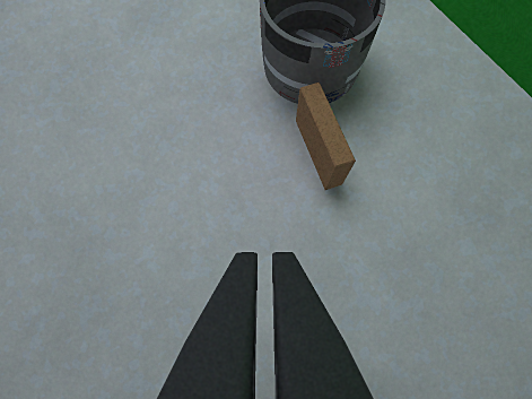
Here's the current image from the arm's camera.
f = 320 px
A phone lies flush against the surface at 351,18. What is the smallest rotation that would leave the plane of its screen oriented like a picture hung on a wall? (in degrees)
2 degrees
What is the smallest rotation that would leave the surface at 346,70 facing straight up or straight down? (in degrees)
88 degrees
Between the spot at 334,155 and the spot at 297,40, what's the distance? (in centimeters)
8.0 centimetres
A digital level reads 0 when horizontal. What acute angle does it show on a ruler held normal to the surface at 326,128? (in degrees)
89 degrees
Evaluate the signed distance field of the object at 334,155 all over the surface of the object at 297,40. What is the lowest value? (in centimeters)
0.8 centimetres
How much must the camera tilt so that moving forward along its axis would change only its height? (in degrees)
19 degrees
